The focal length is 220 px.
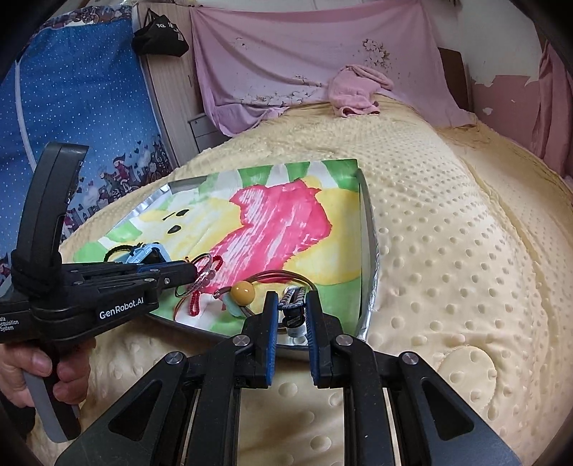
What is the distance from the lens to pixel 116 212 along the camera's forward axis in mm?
358

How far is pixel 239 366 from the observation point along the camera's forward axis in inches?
2.64

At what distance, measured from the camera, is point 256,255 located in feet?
0.701

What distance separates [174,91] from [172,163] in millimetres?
509

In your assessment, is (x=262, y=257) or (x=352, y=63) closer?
(x=262, y=257)

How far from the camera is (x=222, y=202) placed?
31.7 centimetres

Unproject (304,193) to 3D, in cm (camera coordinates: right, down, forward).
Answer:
(2.2, -6.4, 28.5)

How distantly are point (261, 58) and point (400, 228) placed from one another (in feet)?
4.869

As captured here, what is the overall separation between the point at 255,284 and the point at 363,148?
0.387 meters

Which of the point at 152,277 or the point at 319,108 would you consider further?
the point at 319,108

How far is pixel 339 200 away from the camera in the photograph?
0.859ft

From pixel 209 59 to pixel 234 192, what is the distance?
1469 millimetres

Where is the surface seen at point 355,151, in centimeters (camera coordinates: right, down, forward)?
(13.7, -18.4, 40.9)

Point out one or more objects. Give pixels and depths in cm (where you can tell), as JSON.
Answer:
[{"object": "tray", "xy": [369, 244]}, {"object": "black-and-white striped hair clip", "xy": [292, 298], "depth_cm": 12.4}, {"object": "blue wardrobe cover", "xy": [79, 108]}, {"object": "yellow dotted bedspread", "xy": [448, 251], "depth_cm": 16.7}]

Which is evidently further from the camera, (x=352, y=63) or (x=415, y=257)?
(x=352, y=63)

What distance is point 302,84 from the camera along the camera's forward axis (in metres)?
1.033

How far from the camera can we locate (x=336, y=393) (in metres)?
0.102

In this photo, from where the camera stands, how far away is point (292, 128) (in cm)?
72.6
